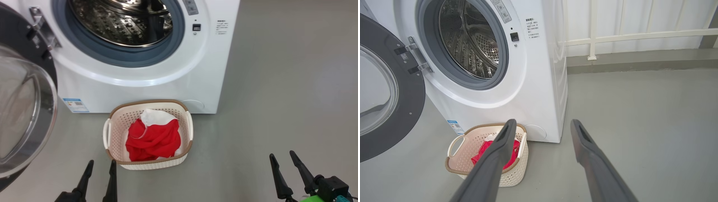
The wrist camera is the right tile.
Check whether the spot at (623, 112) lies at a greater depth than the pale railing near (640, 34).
no

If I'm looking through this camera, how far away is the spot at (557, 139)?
The depth is 64.3 centimetres.

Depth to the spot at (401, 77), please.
It's roughly 49.3 centimetres from the lens.

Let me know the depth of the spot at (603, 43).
Somewhere near 131.0 centimetres.

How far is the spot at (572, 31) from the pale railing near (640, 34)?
About 56.3 centimetres, straight-line.

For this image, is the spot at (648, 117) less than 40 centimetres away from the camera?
no

